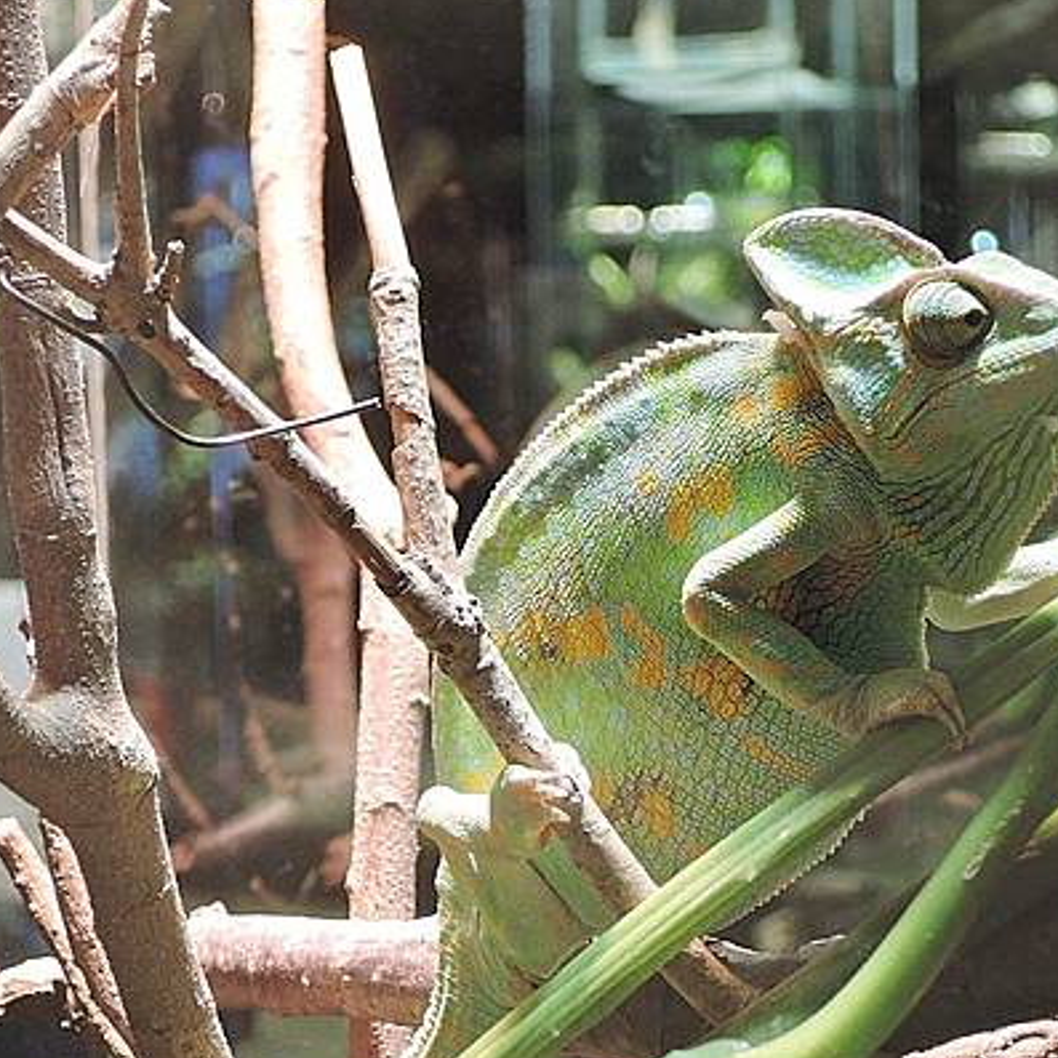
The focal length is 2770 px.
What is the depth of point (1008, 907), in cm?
57.8
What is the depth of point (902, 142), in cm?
66.7
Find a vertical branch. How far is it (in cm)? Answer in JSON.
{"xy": [395, 318], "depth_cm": 66.7}
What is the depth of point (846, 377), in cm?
58.3
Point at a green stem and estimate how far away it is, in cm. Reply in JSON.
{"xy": [958, 878], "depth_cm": 56.4}
